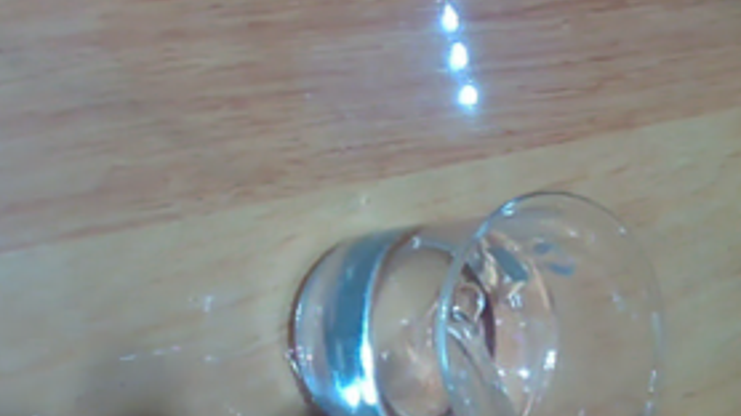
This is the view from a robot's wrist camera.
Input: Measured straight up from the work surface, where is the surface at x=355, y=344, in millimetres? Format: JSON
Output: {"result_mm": 31}
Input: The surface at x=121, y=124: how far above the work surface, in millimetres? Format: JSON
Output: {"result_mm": 0}
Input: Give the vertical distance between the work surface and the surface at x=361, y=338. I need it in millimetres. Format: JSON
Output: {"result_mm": 33}
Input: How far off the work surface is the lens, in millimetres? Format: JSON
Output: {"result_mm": 332}
